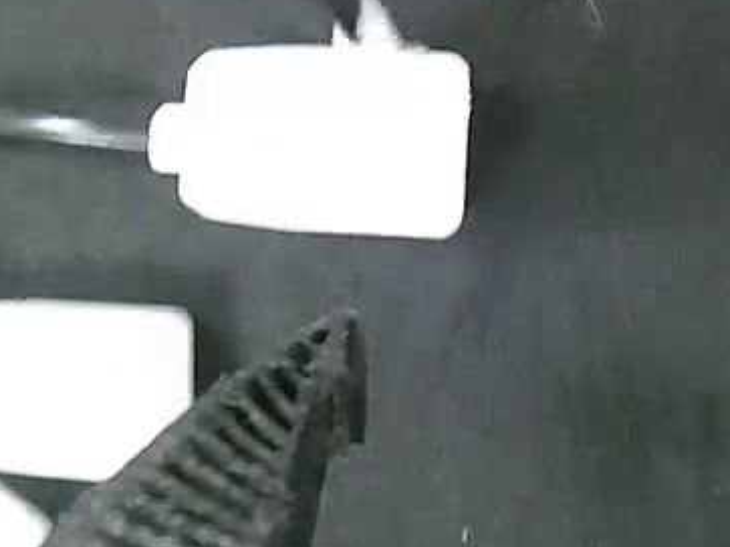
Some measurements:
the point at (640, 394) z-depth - 0.175 metres
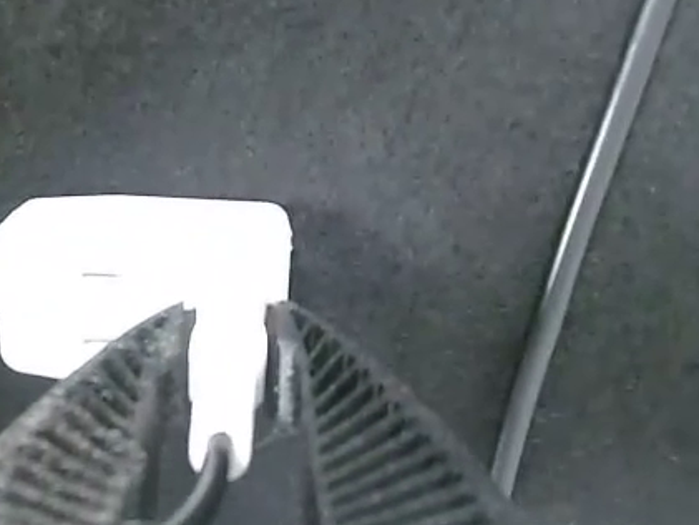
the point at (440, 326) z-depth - 0.142 metres
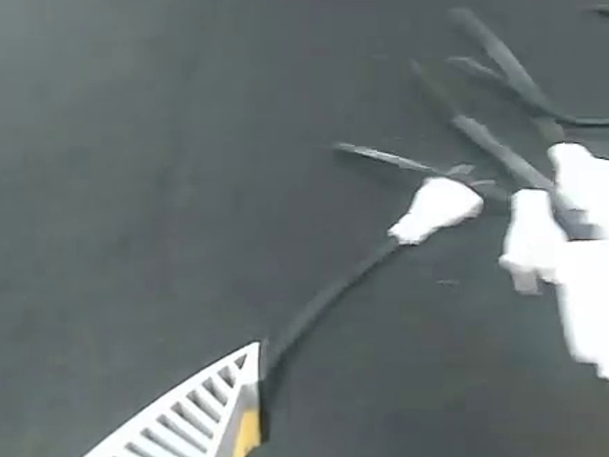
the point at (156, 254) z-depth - 0.277 metres
